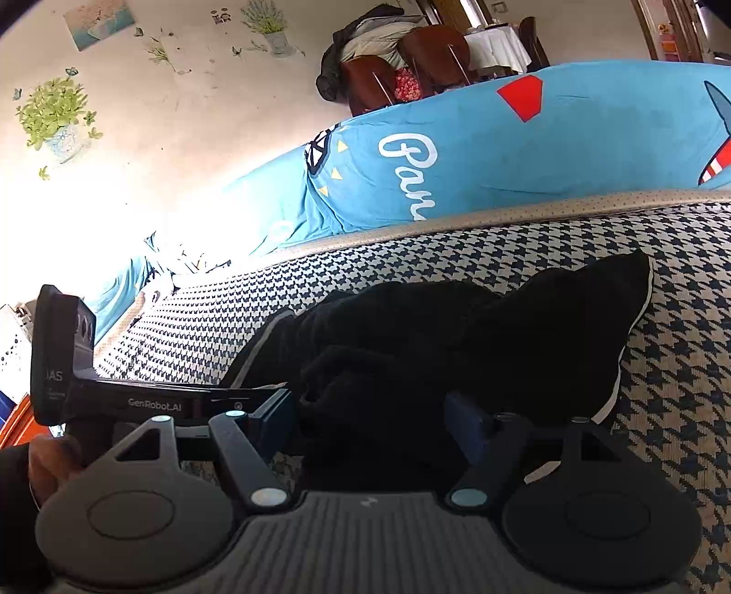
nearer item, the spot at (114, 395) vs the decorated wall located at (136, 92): spot at (114, 395)
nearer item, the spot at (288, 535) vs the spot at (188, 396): spot at (288, 535)
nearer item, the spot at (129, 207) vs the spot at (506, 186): spot at (506, 186)
